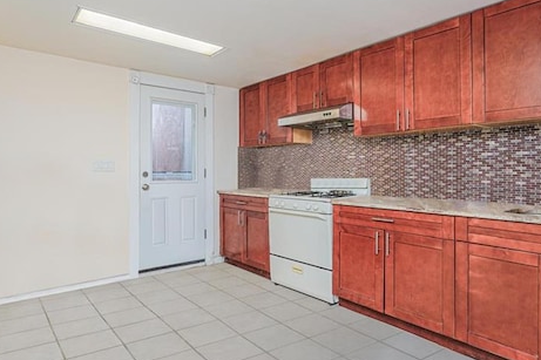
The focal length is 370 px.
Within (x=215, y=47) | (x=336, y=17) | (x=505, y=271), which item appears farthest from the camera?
(x=215, y=47)

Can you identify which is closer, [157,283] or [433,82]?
[433,82]

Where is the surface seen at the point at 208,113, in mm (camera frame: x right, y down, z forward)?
(-781, -833, 4465)

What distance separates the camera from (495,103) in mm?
2521

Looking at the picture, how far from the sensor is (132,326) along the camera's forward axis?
2644 millimetres

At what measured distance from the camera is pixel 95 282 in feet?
11.7

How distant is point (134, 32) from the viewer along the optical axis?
2838 mm

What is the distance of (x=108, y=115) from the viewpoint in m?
3.60

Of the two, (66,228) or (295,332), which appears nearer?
(295,332)

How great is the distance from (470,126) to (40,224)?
3625 mm

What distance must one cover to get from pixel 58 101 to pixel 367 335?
329cm

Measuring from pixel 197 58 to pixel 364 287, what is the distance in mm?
2506

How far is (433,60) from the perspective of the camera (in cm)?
281

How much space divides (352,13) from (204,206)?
110 inches

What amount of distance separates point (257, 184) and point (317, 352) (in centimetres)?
279

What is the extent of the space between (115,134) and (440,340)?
330 centimetres

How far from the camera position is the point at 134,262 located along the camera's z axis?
150 inches

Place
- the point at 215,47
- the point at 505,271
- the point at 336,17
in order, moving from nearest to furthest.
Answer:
the point at 505,271
the point at 336,17
the point at 215,47

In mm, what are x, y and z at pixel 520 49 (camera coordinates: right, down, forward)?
(1540, -814, 2402)

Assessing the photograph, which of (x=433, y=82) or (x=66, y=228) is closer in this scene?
(x=433, y=82)

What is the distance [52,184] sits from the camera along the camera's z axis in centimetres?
325

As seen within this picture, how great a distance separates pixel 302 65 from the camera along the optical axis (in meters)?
3.77

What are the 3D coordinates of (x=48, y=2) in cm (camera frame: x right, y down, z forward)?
(-143, -114, 220)
